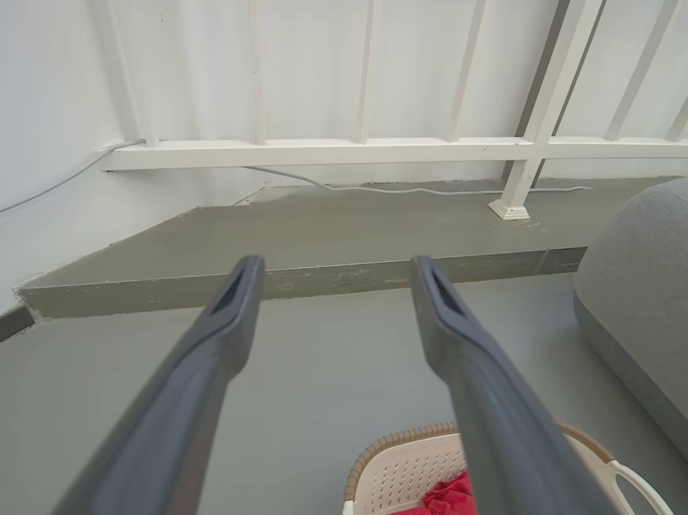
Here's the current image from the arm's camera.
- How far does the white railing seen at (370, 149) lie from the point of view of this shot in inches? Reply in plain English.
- The camera depth at the white railing seen at (370, 149) is 28 inches.
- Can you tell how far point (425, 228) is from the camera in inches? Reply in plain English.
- Seen from the camera, point (425, 228) lies at a depth of 32 inches.
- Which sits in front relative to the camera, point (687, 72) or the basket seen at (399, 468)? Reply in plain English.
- Of the two, point (687, 72) and the basket seen at (399, 468), the one nearest the camera is the basket seen at (399, 468).
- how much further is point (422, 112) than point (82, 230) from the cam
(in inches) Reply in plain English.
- Point (422, 112) sits deeper in the scene than point (82, 230), by 13 inches.
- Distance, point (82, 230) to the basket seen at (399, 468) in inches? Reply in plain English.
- Measured in 3D, the distance from point (82, 230) to the basket seen at (399, 468) is 25 inches.
